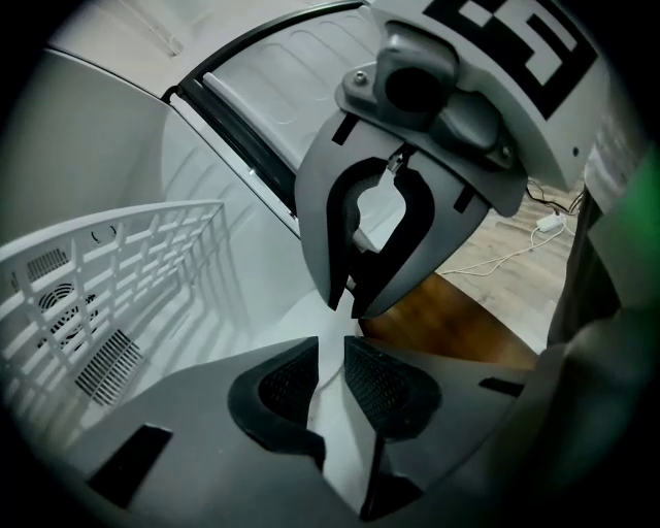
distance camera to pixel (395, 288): 10.0 centimetres
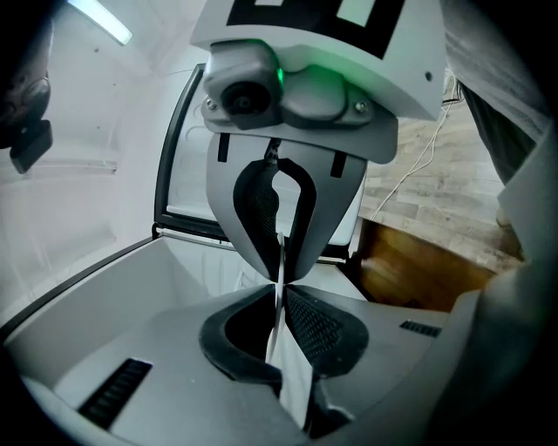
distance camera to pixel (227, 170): 9.1 centimetres
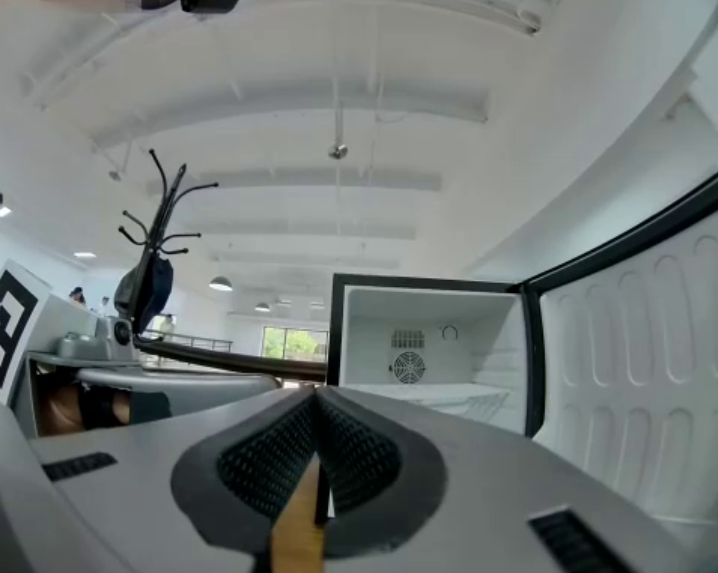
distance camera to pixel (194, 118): 202.1 centimetres
